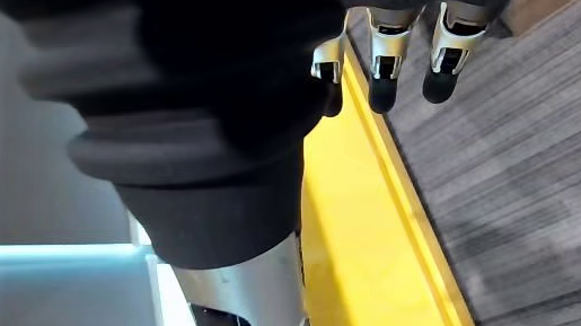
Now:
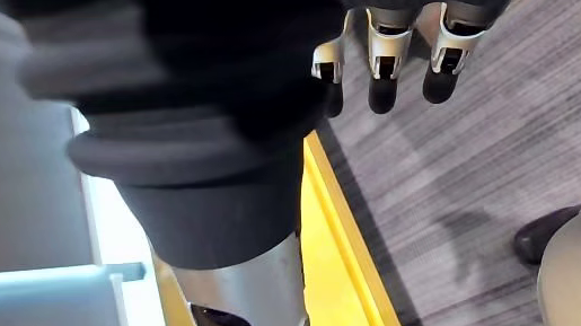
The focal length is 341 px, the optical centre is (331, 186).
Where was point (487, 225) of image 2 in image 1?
[567, 221]
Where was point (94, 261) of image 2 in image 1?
[131, 239]
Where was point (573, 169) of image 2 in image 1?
out of view
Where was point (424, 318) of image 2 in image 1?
[486, 320]
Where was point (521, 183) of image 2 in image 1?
out of view
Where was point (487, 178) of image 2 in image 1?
[569, 170]
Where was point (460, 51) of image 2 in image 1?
on the gripper
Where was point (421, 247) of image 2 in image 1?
[485, 243]
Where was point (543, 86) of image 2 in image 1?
out of view
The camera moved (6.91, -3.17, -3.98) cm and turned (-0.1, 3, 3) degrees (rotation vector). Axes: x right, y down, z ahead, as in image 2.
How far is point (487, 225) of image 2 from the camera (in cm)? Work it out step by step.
In image 1: (567, 221)
Lens distortion: small
Corrected for the turn = (567, 221) rotated by (0.1, -3, -3) degrees = (543, 208)
Shift in x = 543 - 487 = 56 px
Pixels from centre = 543 - 331 = 212 px
Depth = (focal length × move right - pixels from centre × move ahead) / shift = (341 × 6.91 - 212 × (-3.98)) / 56 = (2356.31 - (-843.76)) / 56 = 3200.07 / 56 = 57.1 cm
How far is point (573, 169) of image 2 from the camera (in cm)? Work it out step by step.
In image 1: out of view, so can't triangulate
Estimated depth ≈ 52.4 cm
